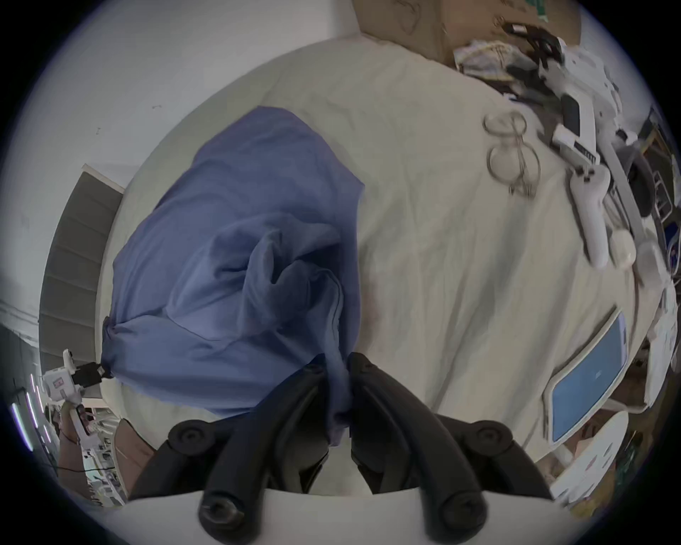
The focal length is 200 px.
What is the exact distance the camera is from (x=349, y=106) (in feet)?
0.714

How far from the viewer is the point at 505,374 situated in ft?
0.341

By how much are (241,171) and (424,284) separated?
252 millimetres

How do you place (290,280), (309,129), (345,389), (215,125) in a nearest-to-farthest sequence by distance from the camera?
1. (345,389)
2. (290,280)
3. (309,129)
4. (215,125)

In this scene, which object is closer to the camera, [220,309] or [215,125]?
[220,309]

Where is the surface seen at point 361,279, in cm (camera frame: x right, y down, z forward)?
(1.6, 0.5, 15.3)

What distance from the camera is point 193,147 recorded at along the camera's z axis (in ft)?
1.104

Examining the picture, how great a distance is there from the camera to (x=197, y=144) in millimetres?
331

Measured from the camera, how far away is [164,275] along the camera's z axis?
0.200 m

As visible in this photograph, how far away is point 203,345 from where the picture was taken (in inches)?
6.49

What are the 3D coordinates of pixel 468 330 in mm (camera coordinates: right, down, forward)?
(92, 42, 122)

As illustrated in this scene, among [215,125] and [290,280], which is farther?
[215,125]

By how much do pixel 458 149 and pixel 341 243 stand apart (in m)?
0.162

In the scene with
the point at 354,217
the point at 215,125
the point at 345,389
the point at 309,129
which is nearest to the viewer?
the point at 345,389

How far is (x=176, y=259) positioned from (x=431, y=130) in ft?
1.150

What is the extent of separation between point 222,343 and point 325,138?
0.252 m

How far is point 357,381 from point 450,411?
3.84 inches

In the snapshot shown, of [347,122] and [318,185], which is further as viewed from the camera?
[347,122]

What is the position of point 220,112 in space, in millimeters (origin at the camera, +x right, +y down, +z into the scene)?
(-323, -434, 364)

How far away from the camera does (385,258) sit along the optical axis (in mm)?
153

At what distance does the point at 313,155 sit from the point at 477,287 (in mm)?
207

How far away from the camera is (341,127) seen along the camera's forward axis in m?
0.207

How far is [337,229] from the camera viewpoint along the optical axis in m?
0.164
